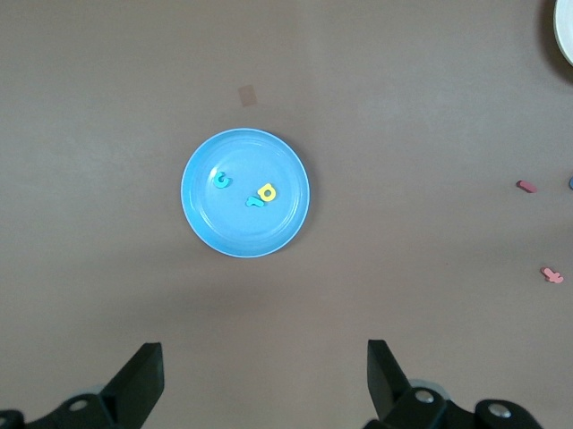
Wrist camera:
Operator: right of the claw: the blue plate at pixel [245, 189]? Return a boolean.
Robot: False
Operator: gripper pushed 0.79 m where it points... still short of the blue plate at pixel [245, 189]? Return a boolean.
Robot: False
